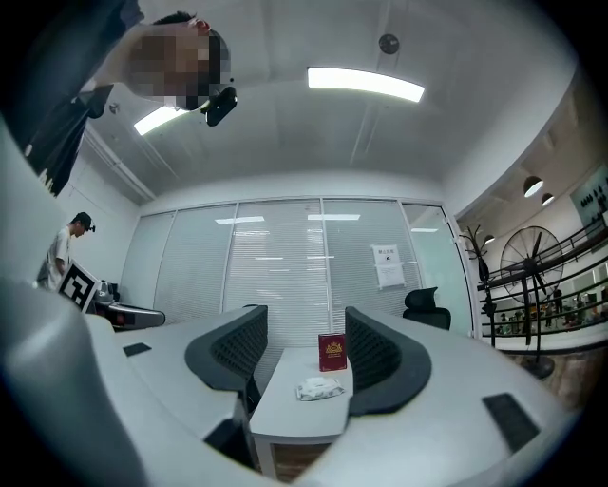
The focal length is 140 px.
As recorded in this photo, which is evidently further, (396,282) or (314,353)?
(396,282)

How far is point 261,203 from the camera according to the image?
175.1 centimetres

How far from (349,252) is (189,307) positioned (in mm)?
1846

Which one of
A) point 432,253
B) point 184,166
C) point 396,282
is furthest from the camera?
point 184,166

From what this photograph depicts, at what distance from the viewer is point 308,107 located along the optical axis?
1651mm

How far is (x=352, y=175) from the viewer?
1.920 meters

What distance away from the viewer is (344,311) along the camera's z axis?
1244 mm

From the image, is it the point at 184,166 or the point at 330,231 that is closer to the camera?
the point at 330,231

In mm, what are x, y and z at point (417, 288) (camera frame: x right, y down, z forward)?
(1225, 540, 1295)

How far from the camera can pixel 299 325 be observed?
1.204 metres

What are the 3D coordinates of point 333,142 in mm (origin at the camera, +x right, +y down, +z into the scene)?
(482, -1600, 2110)

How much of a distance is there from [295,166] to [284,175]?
0.235m

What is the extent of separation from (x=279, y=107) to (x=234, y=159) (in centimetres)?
110.6

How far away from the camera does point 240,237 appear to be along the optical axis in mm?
1565

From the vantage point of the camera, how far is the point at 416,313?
0.893 meters

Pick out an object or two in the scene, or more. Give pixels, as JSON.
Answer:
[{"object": "pack", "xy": [318, 388]}]

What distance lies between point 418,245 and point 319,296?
1.358 m

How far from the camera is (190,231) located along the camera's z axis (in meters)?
1.614
